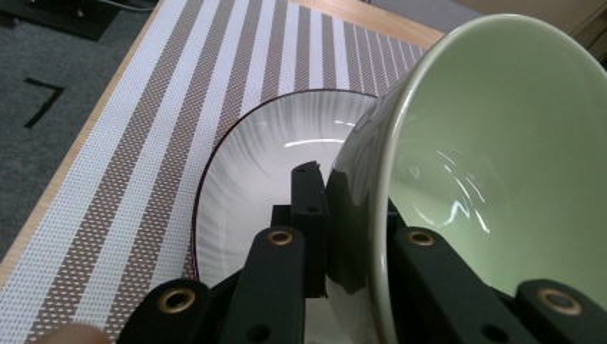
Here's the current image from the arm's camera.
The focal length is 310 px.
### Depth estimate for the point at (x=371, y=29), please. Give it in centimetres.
around 31.3 cm

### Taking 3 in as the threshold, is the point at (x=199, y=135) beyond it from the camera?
yes

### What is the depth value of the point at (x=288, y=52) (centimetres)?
around 24.5 cm

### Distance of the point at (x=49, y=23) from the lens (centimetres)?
around 98.2 cm

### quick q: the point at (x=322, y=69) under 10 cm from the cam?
no

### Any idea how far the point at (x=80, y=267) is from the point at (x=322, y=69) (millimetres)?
around 203 mm

